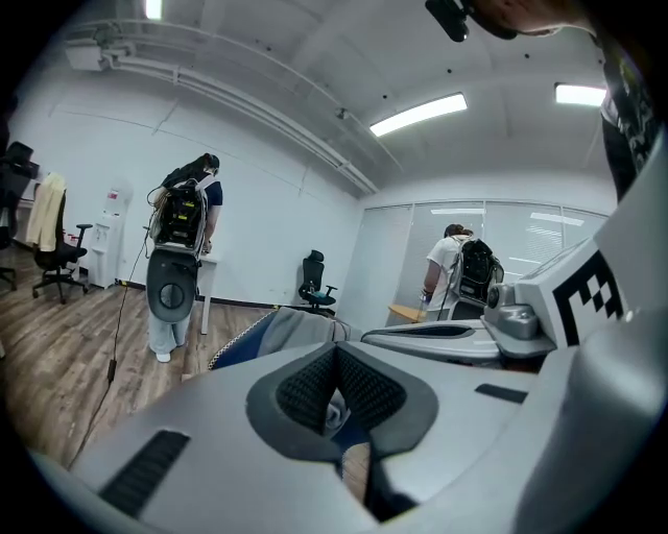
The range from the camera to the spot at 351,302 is 2.95 metres.
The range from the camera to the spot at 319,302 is 2.44 metres.
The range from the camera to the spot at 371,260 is 2.84 metres.
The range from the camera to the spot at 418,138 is 2.13 metres.
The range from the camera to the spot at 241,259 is 2.12 metres.
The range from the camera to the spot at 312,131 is 2.21 metres.
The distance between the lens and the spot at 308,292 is 2.56 metres.
